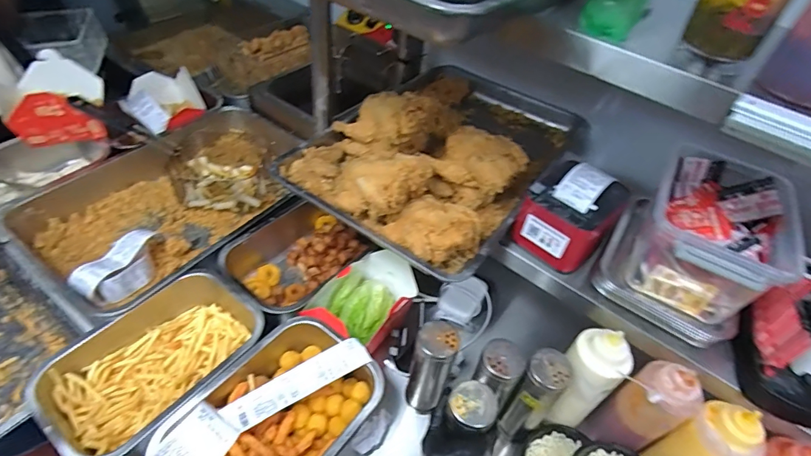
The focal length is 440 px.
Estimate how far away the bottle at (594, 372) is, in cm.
67.4
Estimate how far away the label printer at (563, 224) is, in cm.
70.7
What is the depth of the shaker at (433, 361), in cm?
69.9
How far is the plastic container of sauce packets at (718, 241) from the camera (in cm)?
64.5
